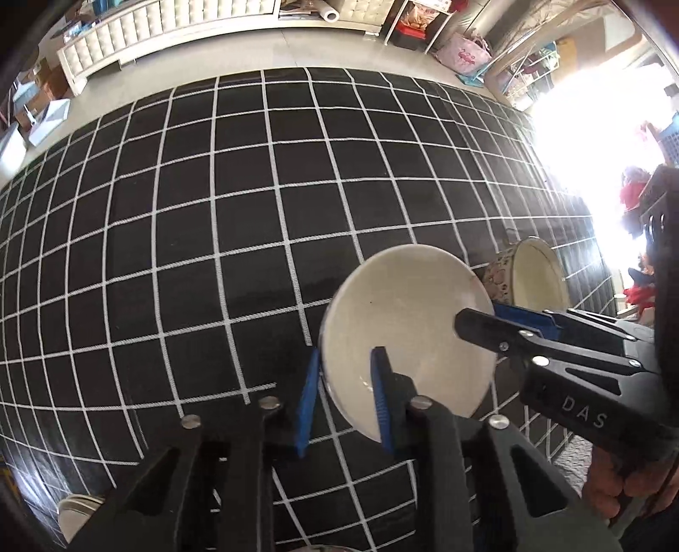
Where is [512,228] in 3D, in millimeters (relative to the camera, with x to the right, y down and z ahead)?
(193, -64, 247)

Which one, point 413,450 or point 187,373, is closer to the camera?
point 413,450

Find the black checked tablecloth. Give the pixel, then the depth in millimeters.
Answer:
(212, 238), 163 millimeters

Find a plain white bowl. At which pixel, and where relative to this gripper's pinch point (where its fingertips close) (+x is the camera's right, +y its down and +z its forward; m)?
(407,335), offset (0.044, 0.000, 0.042)

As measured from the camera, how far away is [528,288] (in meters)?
0.19

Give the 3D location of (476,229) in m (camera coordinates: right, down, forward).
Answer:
(0.130, -0.054, 0.228)

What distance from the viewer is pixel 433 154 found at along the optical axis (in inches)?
9.21

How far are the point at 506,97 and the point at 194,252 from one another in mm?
2117

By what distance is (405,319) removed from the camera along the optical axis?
17.1 centimetres

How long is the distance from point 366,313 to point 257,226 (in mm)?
96

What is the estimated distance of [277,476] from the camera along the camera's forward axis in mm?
141

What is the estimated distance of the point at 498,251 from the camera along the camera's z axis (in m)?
0.23

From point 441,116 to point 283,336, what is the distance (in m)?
0.31

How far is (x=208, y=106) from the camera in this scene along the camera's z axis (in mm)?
180

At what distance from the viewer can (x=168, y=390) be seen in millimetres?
134

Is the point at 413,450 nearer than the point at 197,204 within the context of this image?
Yes

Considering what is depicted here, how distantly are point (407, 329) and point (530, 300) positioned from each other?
5.10 inches

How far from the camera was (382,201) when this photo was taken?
20.4 centimetres

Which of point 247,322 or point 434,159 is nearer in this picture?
point 247,322
